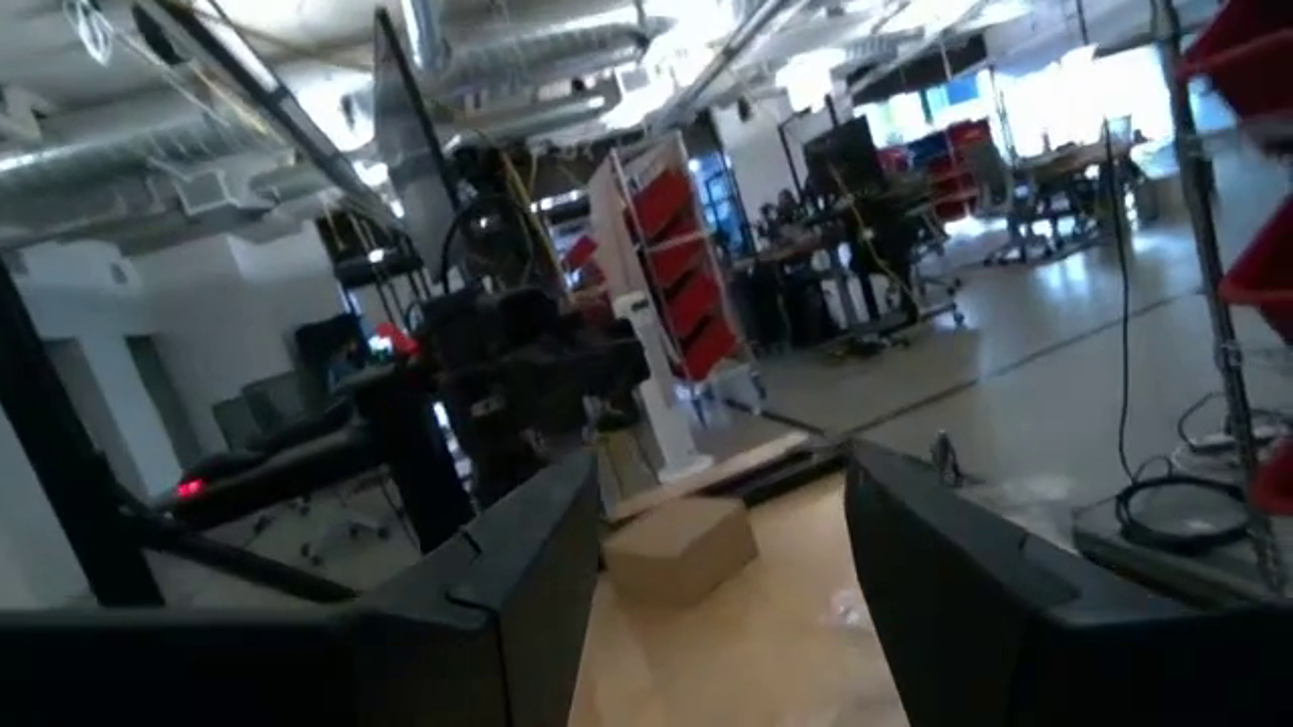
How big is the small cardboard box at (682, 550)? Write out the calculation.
Real span ~ 13.9 cm
Endpoints: (616, 584), (746, 519)
Apparent span = sqrt((746 - 616)**2 + (584 - 519)**2) = 145 px
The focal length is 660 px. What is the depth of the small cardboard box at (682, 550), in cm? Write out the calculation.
Depth = focal length * real span / apparent span = 660 * 13.9 / 145 = 63.3 cm
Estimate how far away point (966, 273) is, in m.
5.258
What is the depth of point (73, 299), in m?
4.339
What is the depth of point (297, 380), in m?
4.196
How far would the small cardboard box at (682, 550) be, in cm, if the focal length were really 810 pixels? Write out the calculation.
Depth = focal length * real span / apparent span = 810 * 13.9 / 145 = 77.6 cm
